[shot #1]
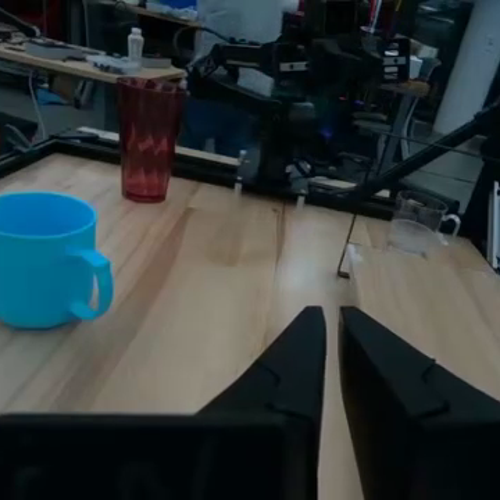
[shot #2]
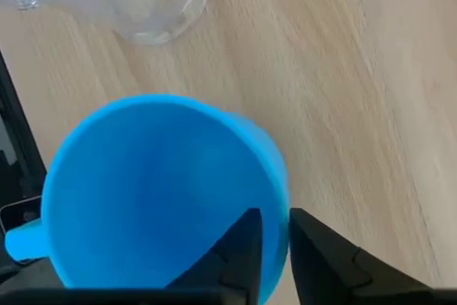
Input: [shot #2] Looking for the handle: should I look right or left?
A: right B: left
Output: B: left
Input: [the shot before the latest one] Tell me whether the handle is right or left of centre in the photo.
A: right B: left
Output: B: left
